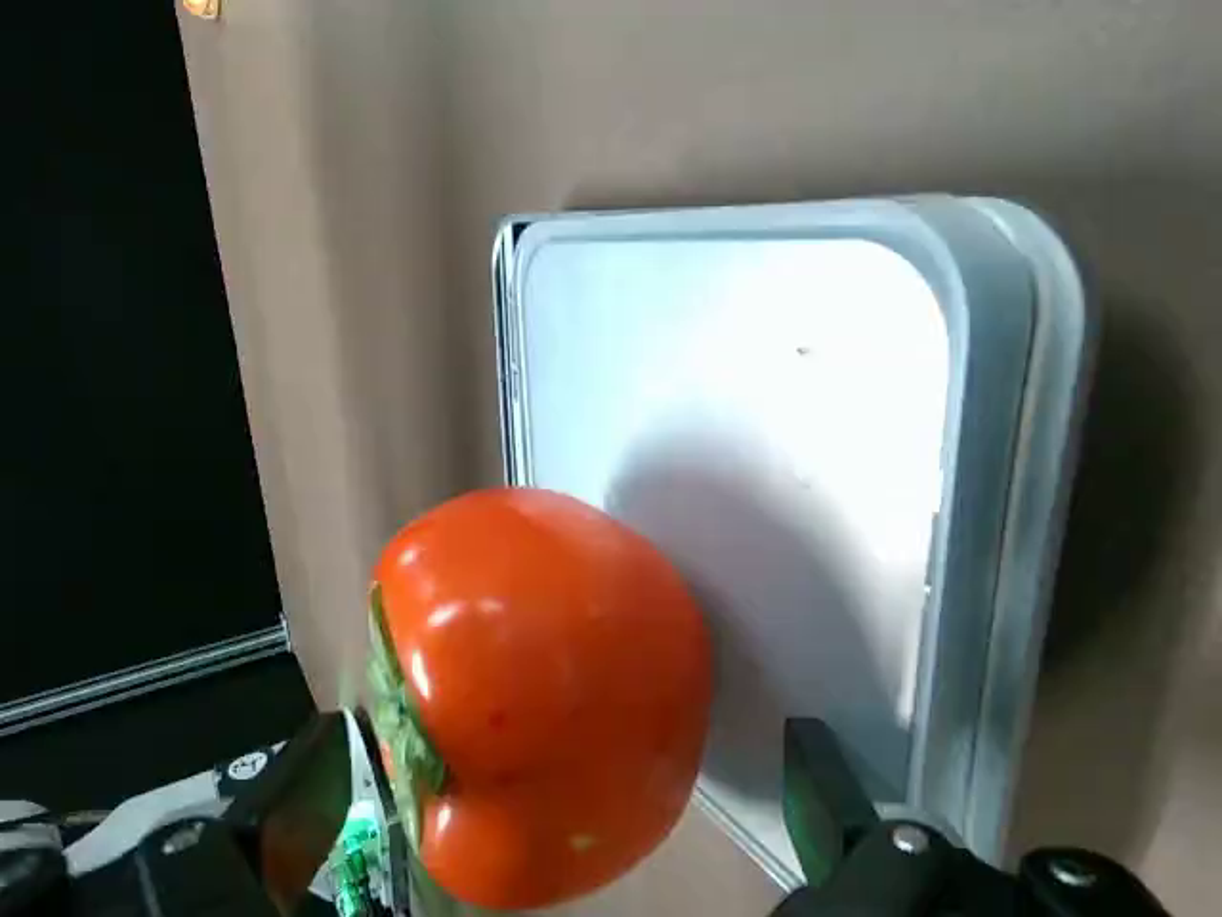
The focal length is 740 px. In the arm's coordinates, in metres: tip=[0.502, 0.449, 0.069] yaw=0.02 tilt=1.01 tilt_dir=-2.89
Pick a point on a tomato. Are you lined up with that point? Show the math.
Tomato: at (541, 690)
Spot straight below the gripper: (572, 720)
Offset right in the image ~ 0.010 m (as if seen from straight overhead; perspective puts the point's pixel left of the landing spot)
Offset up in the image ~ 0.018 m
Image right, in the arm's axes = (cos(yaw), sin(yaw)) = (cos(0.02), sin(0.02)) = (1.000, 0.020)
Image up, in the arm's axes = (-sin(yaw), cos(yaw)) = (-0.020, 1.000)
Move = offset right * image right + offset up * image up = 0.010 * (1.000, 0.020) + 0.018 * (-0.020, 1.000) = (0.010, 0.018) m
New position = tip + move = (0.502, 0.449) + (0.010, 0.018) = (0.512, 0.467) m
Length of the move = sqrt(0.010**2 + 0.018**2) = 0.021 m
Lined up (within 0.02 m)? 0.021 >= 0.02, so no
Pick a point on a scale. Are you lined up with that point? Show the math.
Scale: at (766, 384)
Spot straight below the gripper: (572, 720)
Offset right in the image ~ 0.014 m
Offset up in the image ~ 0.070 m
Image right, in the arm's axes = (cos(yaw), sin(yaw)) = (cos(0.02), sin(0.02)) = (1.000, 0.020)
Image up, in the arm's axes = (-sin(yaw), cos(yaw)) = (-0.020, 1.000)
Move = offset right * image right + offset up * image up = 0.014 * (1.000, 0.020) + 0.070 * (-0.020, 1.000) = (0.013, 0.070) m
New position = tip + move = (0.502, 0.449) + (0.013, 0.070) = (0.515, 0.519) m
Length of the move = sqrt(0.013**2 + 0.070**2) = 0.071 m
Lined up (within 0.02 m)? 0.071 >= 0.02, so no
